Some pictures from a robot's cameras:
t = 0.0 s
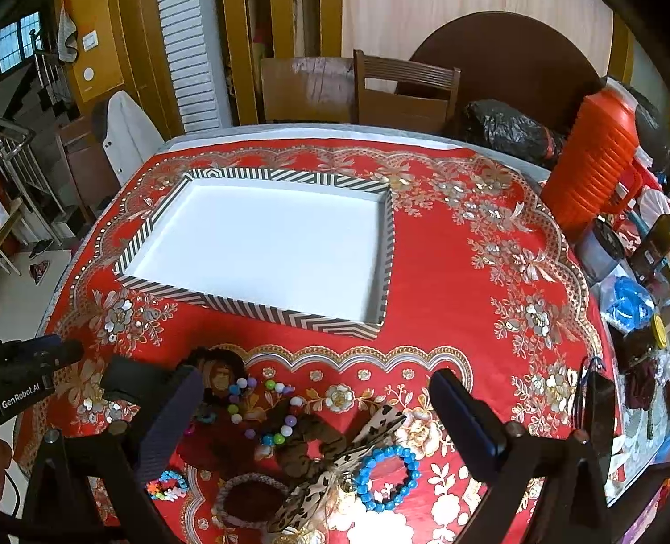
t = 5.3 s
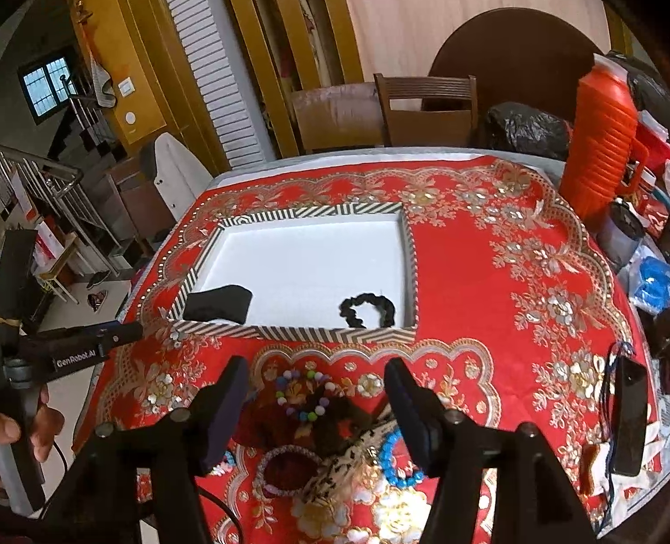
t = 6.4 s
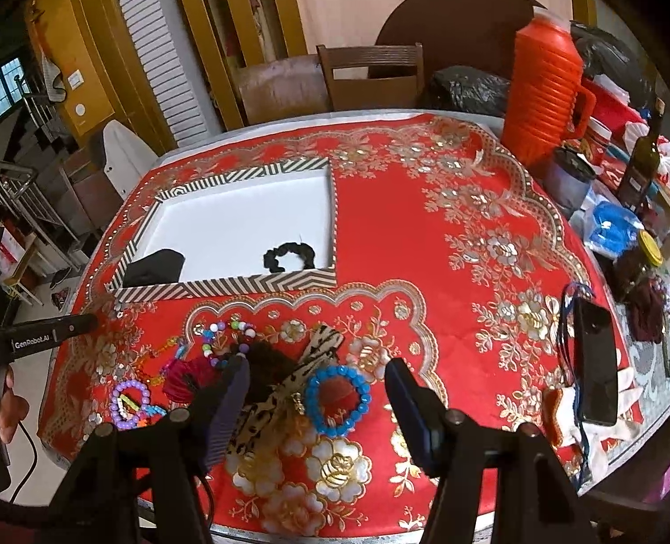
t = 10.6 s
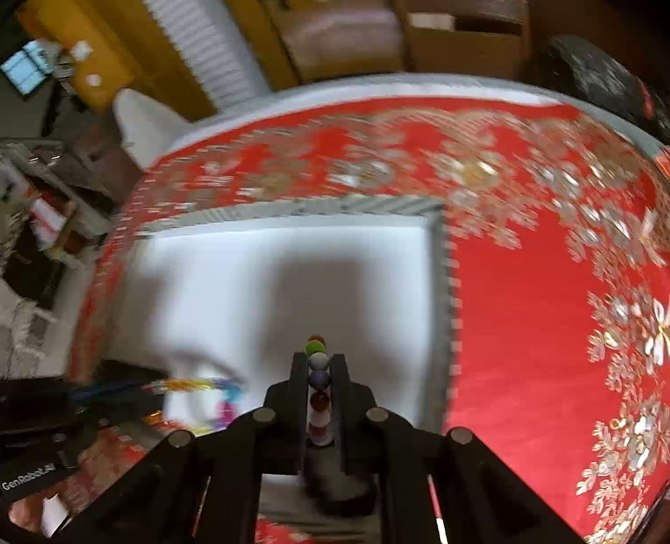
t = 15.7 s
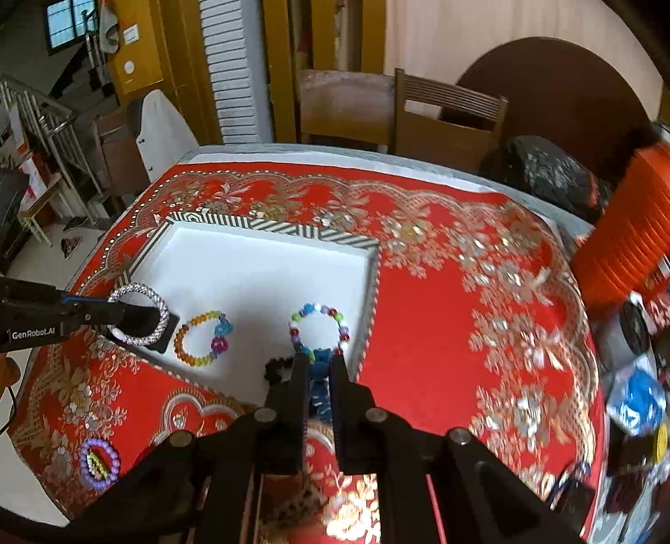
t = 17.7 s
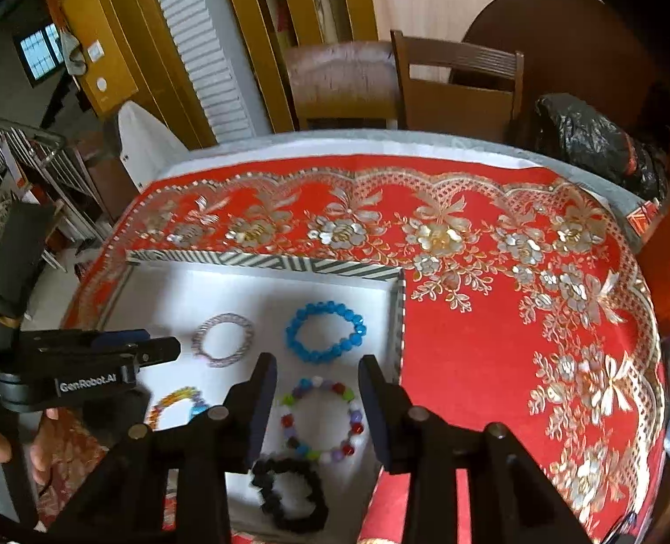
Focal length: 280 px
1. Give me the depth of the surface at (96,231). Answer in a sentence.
From the viewpoint of this photo, the surface at (96,231) is 64.7 inches away.
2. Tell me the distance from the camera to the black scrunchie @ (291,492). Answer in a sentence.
The camera sees the black scrunchie @ (291,492) at a depth of 6.1 inches.
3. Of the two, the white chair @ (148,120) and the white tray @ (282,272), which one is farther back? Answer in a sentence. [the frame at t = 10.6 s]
Between the white chair @ (148,120) and the white tray @ (282,272), the greater distance from the camera belongs to the white chair.
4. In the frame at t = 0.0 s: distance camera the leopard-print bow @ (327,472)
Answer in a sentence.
The distance from the camera to the leopard-print bow @ (327,472) is 6.8 inches.
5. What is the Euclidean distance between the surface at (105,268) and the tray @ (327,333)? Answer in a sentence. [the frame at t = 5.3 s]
A straight line from the surface at (105,268) to the tray @ (327,333) would be 106.5 inches long.
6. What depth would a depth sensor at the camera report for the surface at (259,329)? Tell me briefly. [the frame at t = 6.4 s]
The depth of the surface at (259,329) is 11.1 inches.
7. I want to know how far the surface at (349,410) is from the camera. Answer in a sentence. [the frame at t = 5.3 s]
The surface at (349,410) appears at a camera distance of 9.3 inches.
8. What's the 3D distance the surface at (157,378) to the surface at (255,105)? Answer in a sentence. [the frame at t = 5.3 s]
In the real scene, the surface at (157,378) and the surface at (255,105) are separated by 49.5 inches, point to point.
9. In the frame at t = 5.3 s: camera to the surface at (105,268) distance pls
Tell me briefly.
The depth of the surface at (105,268) is 75.5 inches.
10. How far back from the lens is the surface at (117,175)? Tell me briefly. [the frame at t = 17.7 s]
The camera depth at the surface at (117,175) is 29.6 inches.
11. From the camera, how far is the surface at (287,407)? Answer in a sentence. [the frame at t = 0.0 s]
The camera is separated from the surface at (287,407) by 8.2 inches.
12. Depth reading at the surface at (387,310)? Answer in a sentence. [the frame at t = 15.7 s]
The distance between the lens and the surface at (387,310) is 12.6 inches.
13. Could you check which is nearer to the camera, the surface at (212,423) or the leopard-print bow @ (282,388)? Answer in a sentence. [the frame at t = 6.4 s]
Weighing the surface at (212,423) against the leopard-print bow @ (282,388) for camera distance, the nearer is the surface at (212,423).
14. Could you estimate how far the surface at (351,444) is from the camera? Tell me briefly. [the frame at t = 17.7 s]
The surface at (351,444) sits 6.9 inches from the camera.
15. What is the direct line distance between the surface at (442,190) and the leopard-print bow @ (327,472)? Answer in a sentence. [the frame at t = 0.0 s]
As the crow flies, the surface at (442,190) to the leopard-print bow @ (327,472) is 17.9 inches.
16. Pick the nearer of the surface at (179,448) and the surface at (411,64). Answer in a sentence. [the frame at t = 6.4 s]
Looking at the surface at (179,448) and the surface at (411,64), what sits nearer the lens is the surface at (179,448).
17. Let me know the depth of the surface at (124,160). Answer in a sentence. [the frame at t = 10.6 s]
Measured from the camera, the surface at (124,160) is 28.9 inches away.
